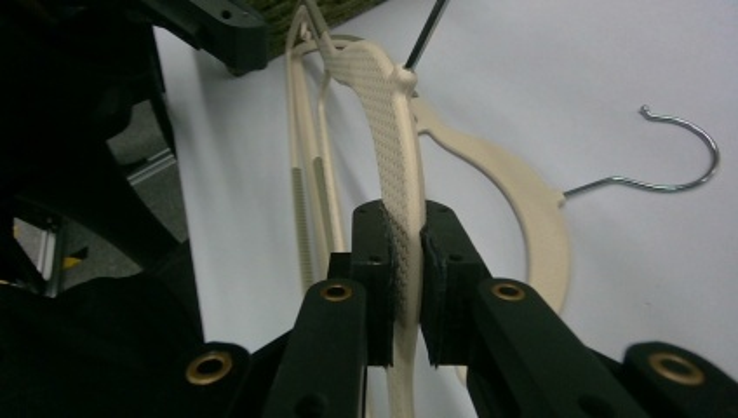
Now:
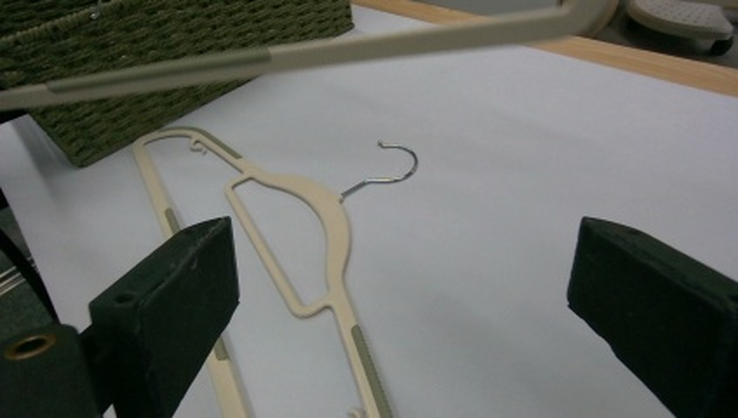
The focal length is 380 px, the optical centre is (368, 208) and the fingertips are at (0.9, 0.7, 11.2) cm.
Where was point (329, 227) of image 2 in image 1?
[535, 240]
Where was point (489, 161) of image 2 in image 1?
out of view
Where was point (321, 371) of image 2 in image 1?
out of view
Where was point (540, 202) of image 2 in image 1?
out of view
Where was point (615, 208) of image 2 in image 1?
out of view
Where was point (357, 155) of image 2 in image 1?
[598, 126]
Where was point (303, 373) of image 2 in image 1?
out of view
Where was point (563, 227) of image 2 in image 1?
out of view
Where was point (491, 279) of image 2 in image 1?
out of view
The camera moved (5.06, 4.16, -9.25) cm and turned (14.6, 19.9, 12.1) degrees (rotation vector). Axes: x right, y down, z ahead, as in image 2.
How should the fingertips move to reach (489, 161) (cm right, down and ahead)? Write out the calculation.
In image 1: out of view, so can't triangulate
Depth by eye ≈ 30.6 cm
Right of the camera = (x - centre x) * depth / focal length = (489 - 368) * 30.6 / 380 = 9.7 cm
Down from the camera = (y - centre y) * depth / focal length = (161 - 208) * 30.6 / 380 = -3.8 cm
Offset = (right, down, depth) - fingertips = (9.7, -3.8, 30.6) - (0.9, 0.7, 11.2) = (8.8, -4.5, 19.4) cm
Is that point where the fingertips would close? no
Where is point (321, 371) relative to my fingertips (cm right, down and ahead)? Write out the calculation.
In image 1: out of view, so can't triangulate
Depth by eye ≈ 20.8 cm
Right of the camera = (x - centre x) * depth / focal length = (321 - 368) * 20.8 / 380 = -2.6 cm
Down from the camera = (y - centre y) * depth / focal length = (371 - 208) * 20.8 / 380 = 8.9 cm
Offset = (right, down, depth) - fingertips = (-2.6, 8.9, 20.8) - (0.9, 0.7, 11.2) = (-3.5, 8.2, 9.6) cm
Is that point where the fingertips would close? no
